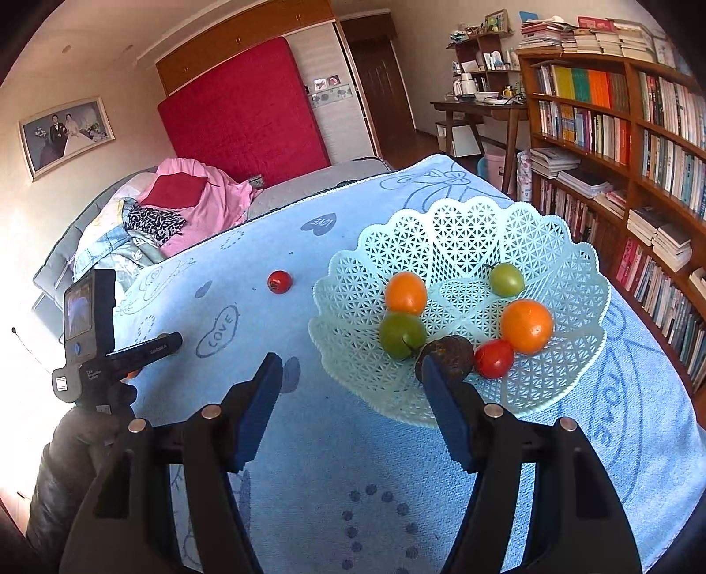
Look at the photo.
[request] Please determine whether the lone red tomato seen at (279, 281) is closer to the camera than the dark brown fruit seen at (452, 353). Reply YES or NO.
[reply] NO
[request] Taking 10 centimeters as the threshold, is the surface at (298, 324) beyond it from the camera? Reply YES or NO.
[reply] YES
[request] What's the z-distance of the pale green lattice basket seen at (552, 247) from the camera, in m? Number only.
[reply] 0.177
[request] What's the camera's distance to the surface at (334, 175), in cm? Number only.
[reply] 186.8
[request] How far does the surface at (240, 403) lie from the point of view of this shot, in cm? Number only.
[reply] 8.0
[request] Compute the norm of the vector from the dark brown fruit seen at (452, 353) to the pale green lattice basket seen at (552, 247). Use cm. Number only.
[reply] 12.8
